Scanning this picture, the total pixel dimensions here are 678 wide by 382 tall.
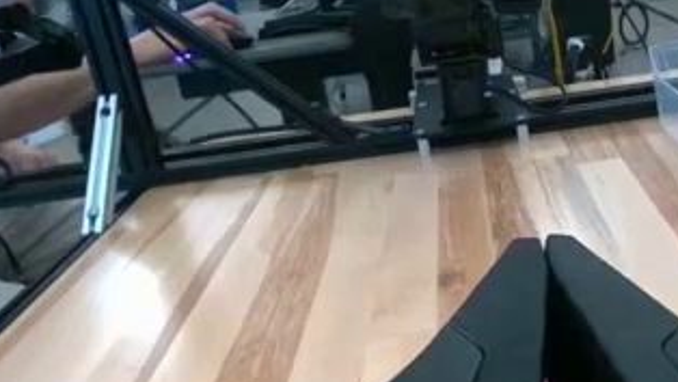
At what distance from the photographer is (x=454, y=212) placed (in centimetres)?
58.9

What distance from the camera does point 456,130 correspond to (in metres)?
0.73

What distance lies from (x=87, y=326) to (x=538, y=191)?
14.29 inches

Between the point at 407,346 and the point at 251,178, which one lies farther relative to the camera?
the point at 251,178

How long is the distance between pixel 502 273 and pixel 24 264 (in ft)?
2.15

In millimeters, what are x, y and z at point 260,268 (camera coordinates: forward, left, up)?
(572, 57, -60)

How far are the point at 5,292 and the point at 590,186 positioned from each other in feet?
1.59

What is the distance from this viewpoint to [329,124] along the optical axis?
2.546 feet

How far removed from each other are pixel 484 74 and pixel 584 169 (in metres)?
0.17

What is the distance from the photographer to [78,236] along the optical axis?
71.0cm

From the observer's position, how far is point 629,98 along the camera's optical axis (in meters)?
0.74

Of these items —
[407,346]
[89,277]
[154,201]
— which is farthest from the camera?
[154,201]

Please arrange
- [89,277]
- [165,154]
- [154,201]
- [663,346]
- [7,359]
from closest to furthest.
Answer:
[663,346]
[7,359]
[89,277]
[154,201]
[165,154]

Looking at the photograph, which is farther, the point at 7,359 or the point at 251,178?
the point at 251,178

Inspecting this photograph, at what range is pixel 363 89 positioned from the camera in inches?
47.67

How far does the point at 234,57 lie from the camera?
767mm

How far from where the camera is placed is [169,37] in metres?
0.77

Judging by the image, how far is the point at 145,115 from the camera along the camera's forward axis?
0.79 m

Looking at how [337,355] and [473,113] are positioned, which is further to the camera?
[473,113]

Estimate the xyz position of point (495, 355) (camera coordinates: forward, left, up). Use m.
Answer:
(0.067, -0.015, -0.016)

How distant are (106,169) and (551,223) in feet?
1.46

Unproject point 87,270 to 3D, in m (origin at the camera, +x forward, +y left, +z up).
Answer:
(0.633, 0.201, -0.064)

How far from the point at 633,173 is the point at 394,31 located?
2.044 feet
